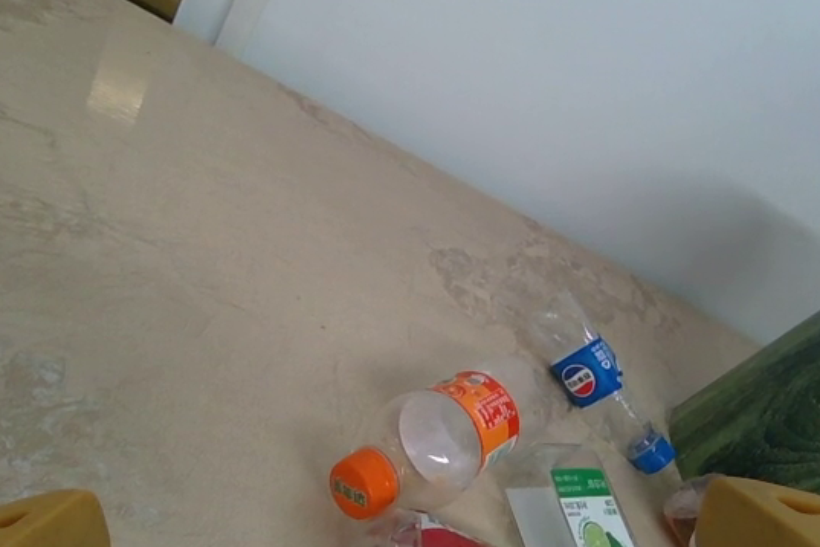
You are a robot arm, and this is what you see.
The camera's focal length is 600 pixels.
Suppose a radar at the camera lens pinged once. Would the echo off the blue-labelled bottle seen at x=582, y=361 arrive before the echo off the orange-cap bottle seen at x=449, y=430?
No.
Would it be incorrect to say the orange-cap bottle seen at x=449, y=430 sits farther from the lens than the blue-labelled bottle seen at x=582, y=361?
Yes.
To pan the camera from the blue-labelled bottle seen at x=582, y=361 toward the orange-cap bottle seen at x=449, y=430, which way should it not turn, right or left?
Right.
